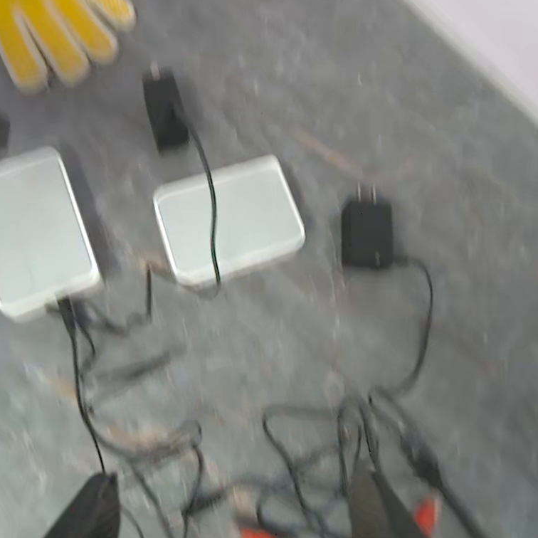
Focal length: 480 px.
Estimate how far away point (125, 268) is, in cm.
36.5
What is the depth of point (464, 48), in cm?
47.8
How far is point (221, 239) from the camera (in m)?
0.357
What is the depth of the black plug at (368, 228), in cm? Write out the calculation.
Real span ≈ 4.0 cm
Edge pixels: (341, 228), (393, 228)
Span in the image = 393 - 341 = 52 px
Depth = focal length * real span / span in the image = 480 * 4.0 / 52 = 36.9 cm
